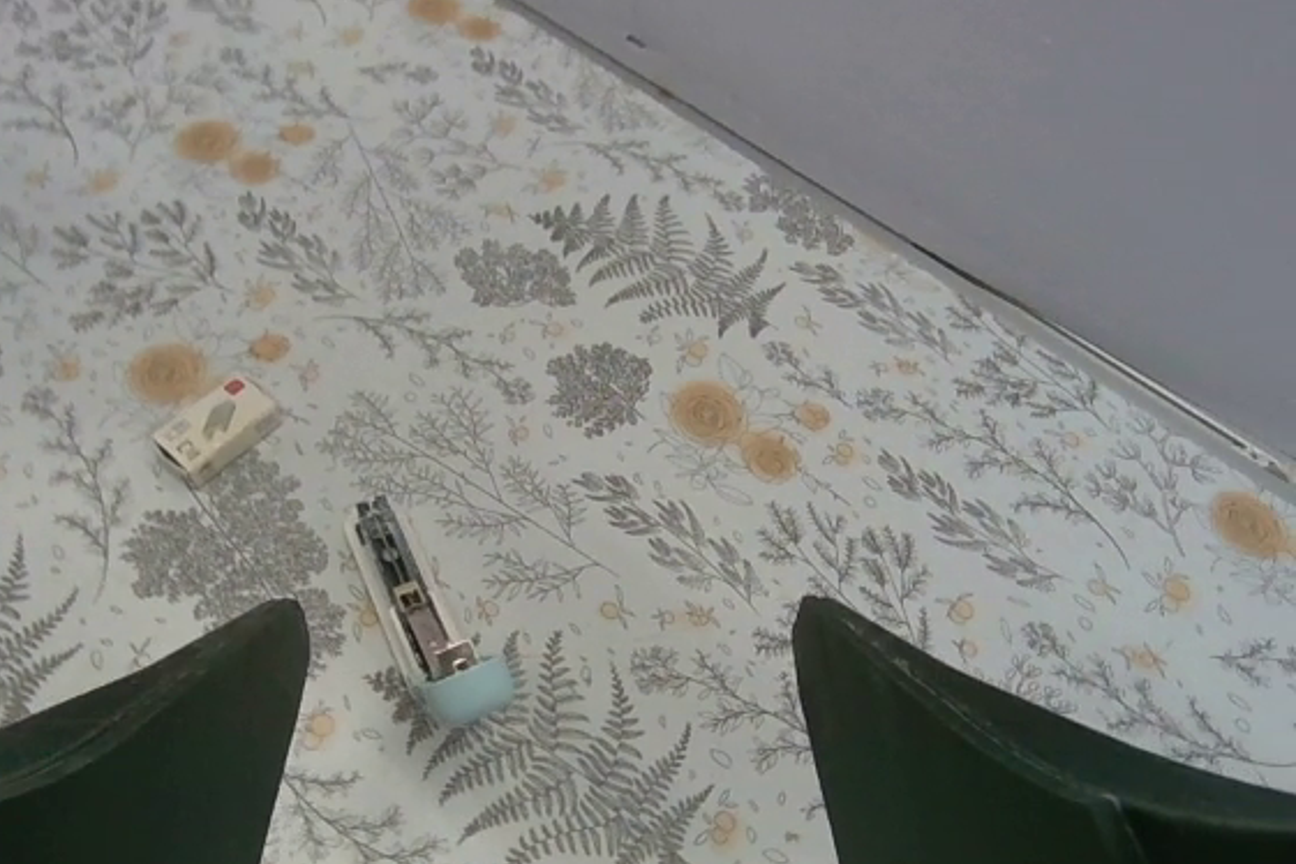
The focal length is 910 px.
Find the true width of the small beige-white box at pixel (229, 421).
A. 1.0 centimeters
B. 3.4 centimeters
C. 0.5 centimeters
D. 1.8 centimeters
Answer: B
